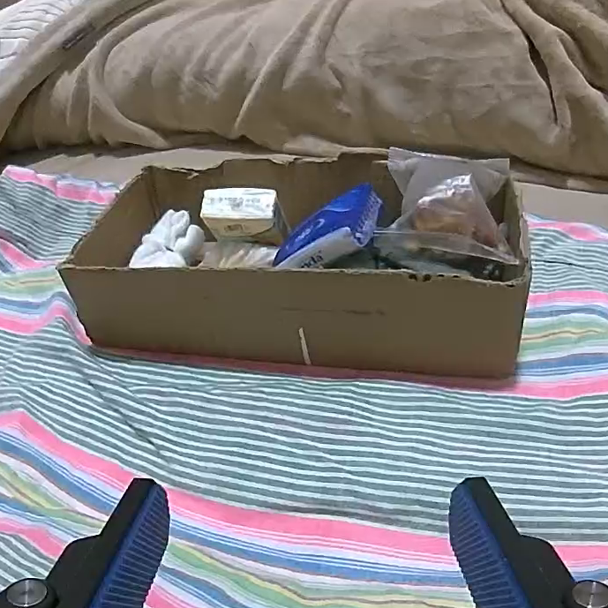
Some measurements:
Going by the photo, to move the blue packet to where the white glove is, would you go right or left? Left.
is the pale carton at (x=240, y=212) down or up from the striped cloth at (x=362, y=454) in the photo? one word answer Up.
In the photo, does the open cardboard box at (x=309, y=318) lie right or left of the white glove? Right.
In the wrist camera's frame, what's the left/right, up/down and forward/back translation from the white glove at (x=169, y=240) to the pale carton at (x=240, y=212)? Right: 0.05 m, up: 0.01 m and back: 0.02 m.
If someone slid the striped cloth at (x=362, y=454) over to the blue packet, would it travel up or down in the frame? Up.
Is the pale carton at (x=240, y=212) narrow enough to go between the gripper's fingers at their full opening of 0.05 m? Yep.
